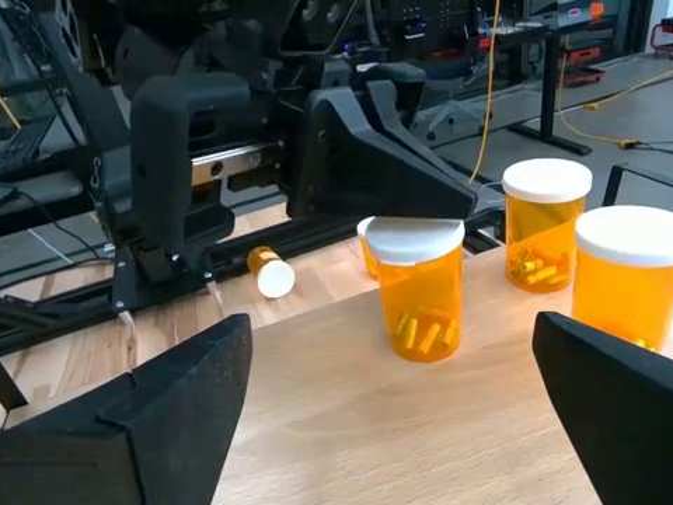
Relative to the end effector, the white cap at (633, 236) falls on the right.
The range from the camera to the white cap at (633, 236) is 184 millimetres.
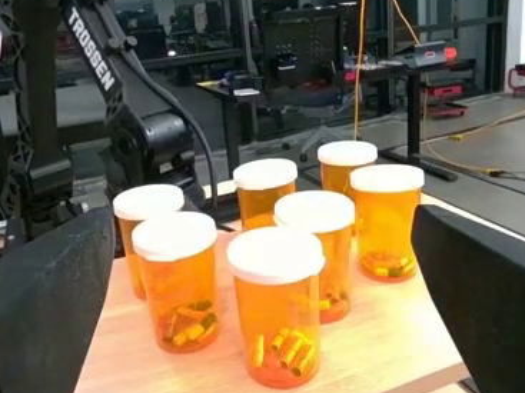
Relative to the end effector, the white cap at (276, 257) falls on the right.
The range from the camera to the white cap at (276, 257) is 218 millimetres.
